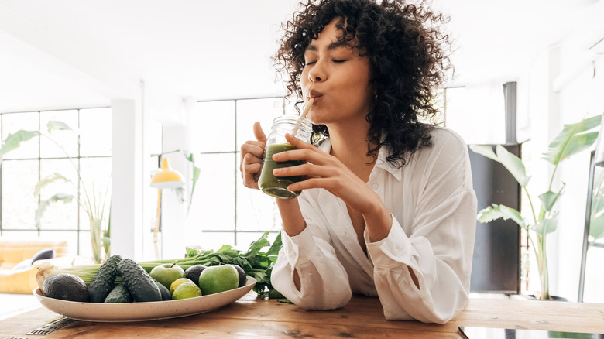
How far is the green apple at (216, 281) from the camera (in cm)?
105.5
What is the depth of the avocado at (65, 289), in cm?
92.1
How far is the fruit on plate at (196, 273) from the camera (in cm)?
110.2
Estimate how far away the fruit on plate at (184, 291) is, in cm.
99.3
